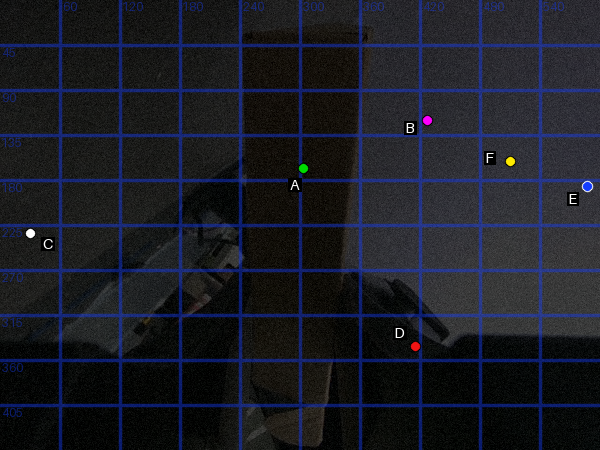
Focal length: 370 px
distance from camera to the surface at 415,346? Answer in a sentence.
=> Looking through the camera, the surface at 415,346 is about 6.8 cm away.
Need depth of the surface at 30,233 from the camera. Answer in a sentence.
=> The range from the camera to the surface at 30,233 is 20.8 cm.
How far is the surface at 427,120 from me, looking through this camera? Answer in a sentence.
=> The surface at 427,120 appears at a camera distance of 69.3 cm.
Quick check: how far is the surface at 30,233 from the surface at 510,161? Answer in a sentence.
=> Measured in 3D, the distance from the surface at 30,233 to the surface at 510,161 is 74.1 cm.
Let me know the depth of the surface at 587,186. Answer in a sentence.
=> From where the picture was taken, the surface at 587,186 is about 67.2 cm away.
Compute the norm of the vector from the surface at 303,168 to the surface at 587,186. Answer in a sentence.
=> The Euclidean distance from the surface at 303,168 to the surface at 587,186 measures 78.1 cm.
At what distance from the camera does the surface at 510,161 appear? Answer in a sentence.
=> Looking through the camera, the surface at 510,161 is about 68.8 cm away.
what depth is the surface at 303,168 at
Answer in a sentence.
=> The surface at 303,168 appears at a camera distance of 10.0 cm.
